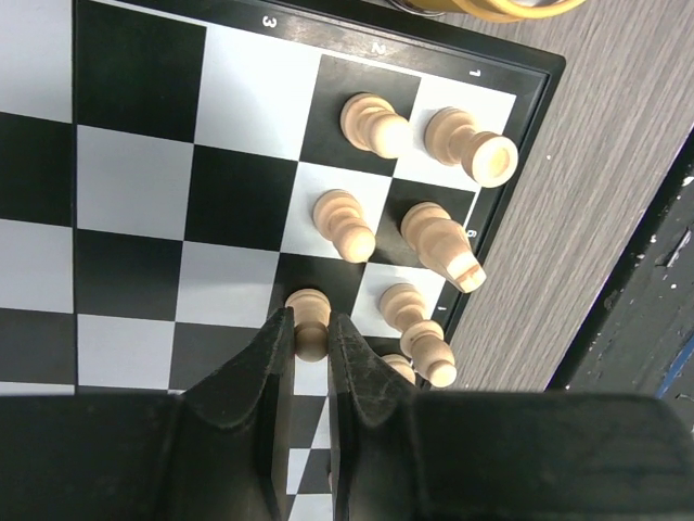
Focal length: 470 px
[request] What's the spatial distance between the pale pawn at pixel <307, 316> and the board at pixel <18, 162>?
(1) 9.5 cm (2) 4.4 cm
[reply] (1)
[request] What's the spatial distance between pixel <523, 213> and pixel <203, 297>?
(1) 7.6 cm (2) 13.0 cm
[reply] (2)
[request] What's the spatial distance between pixel <527, 106> and pixel <294, 261>?
(1) 5.8 cm (2) 3.6 cm (3) 9.1 cm (4) 14.5 cm
[reply] (3)
[request] What's the spatial distance between pixel <508, 201> and pixel <525, 275>?
(1) 8.2 cm (2) 5.3 cm (3) 3.5 cm (4) 2.3 cm
[reply] (2)
